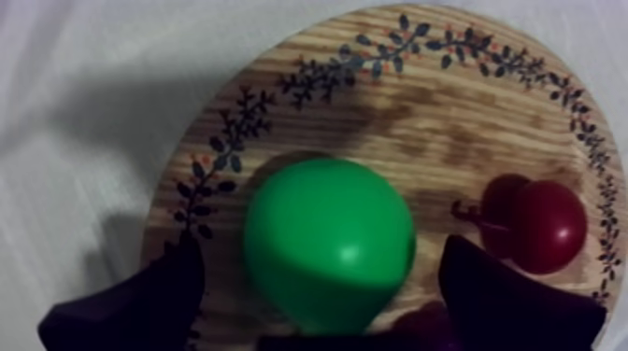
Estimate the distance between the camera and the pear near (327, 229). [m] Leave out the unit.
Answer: 0.12
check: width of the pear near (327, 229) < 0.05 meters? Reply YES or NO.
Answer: NO.
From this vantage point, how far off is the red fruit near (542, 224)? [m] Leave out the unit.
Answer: 0.15
